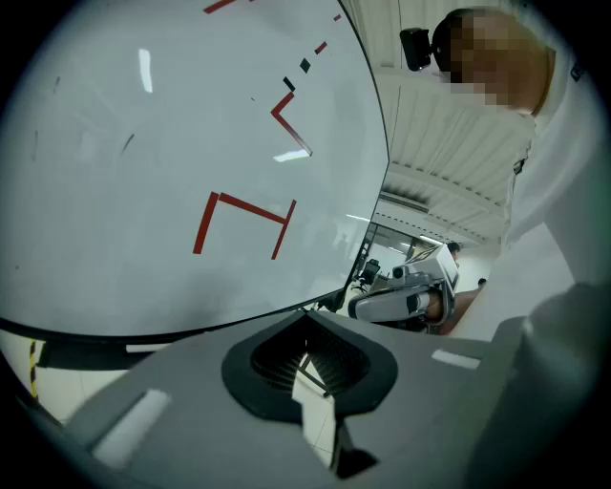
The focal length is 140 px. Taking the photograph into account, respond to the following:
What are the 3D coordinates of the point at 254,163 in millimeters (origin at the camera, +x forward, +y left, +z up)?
(181, 72, 109)

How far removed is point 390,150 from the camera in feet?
6.605

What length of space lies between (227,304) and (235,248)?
0.105 m

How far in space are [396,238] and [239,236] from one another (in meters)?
5.548

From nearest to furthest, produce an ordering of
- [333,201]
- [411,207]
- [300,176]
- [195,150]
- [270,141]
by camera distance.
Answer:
[195,150], [270,141], [300,176], [333,201], [411,207]

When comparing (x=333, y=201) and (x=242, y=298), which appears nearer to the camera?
(x=242, y=298)

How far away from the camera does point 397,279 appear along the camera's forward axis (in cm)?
21.1

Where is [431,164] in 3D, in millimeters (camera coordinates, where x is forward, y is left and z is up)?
(1795, -2138, 1306)

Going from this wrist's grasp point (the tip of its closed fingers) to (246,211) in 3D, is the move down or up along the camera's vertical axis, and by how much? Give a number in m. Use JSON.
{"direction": "up", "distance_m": 0.098}

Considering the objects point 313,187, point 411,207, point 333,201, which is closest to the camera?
point 313,187

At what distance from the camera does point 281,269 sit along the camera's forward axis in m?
0.309

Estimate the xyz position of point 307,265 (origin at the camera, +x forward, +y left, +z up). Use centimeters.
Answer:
(39.9, -0.6, -6.9)

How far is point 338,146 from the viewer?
0.322 meters

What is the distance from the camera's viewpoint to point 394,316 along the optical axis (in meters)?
0.140

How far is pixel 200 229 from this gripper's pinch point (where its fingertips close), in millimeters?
161

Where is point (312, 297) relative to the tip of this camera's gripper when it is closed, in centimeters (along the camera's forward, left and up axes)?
(40.0, -1.7, -15.4)

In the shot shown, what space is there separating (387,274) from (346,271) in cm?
474.1

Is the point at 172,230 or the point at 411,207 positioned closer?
the point at 172,230

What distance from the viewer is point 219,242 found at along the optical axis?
0.180 metres

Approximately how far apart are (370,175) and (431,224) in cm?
439.6

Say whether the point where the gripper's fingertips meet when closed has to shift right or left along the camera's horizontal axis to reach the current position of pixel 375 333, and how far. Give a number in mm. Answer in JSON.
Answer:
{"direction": "right", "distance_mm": 28}

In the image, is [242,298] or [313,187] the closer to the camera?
[242,298]

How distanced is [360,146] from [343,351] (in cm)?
54.4

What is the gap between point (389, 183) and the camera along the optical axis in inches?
115.78

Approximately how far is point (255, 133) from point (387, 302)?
0.271 meters

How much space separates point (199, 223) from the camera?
151 millimetres

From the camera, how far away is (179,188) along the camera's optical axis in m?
0.120
